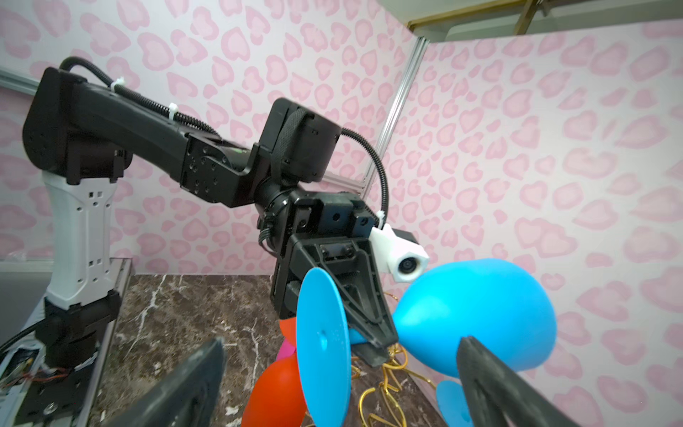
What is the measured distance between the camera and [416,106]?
90.6 cm

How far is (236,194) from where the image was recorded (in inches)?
9.39

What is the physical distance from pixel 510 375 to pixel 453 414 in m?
0.258

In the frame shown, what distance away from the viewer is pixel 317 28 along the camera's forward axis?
0.727 m

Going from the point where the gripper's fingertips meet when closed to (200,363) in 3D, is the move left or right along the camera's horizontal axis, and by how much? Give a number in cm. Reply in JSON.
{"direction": "left", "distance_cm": 4.5}

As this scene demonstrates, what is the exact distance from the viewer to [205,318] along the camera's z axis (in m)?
0.625

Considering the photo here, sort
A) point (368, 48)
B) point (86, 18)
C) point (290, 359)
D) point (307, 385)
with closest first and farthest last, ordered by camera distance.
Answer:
point (307, 385) → point (290, 359) → point (86, 18) → point (368, 48)

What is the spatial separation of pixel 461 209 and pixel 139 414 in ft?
2.561

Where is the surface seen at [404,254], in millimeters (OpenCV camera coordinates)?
(61, 35, 226)

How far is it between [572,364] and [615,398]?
6.6cm

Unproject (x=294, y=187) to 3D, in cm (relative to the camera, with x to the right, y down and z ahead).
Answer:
(-4.6, -2.6, 24.6)

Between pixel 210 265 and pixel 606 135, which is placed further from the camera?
pixel 210 265

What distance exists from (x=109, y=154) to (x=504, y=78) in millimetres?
912

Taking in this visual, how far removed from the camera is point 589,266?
0.491 m

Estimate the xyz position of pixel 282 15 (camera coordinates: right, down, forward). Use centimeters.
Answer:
(-16.0, -52.4, 67.0)

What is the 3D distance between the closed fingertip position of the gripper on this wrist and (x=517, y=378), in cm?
5.9

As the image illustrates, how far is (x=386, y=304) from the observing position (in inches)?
6.14

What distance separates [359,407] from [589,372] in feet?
1.551

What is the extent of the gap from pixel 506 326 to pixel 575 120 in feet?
2.114

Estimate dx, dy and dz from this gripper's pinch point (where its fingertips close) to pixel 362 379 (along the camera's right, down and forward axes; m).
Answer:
(0.063, 0.364, 0.547)

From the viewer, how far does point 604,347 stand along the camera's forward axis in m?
0.458

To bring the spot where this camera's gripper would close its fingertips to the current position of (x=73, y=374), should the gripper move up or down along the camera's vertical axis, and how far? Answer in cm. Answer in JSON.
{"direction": "down", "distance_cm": 20.8}

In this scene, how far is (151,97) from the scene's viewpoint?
23.39 inches

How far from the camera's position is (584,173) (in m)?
0.519

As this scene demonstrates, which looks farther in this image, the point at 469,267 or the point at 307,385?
the point at 469,267

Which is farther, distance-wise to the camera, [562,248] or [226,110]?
[226,110]

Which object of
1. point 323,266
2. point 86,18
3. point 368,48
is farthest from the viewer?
point 368,48
